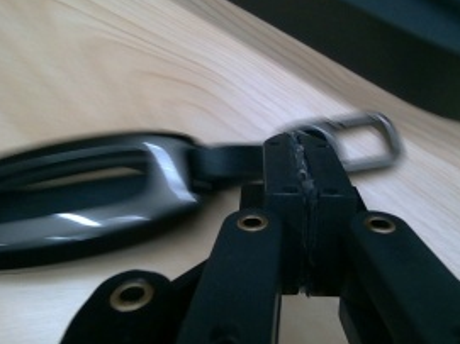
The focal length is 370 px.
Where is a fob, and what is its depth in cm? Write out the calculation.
Position in the image: (50, 204)
Edge pixels: (79, 140), (101, 252)
Size in pixels = √((101 - 79)² + (252 - 140)²) = 114 px
Real size ≈ 3.6 cm
Distance = focal length × real size / size in pixels = 370 × 3.6 / 114 = 11.7 cm
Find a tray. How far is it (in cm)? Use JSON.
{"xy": [455, 77], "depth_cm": 11.5}
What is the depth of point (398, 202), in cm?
11.7
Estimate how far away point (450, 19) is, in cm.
15.3
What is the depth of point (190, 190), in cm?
10.6
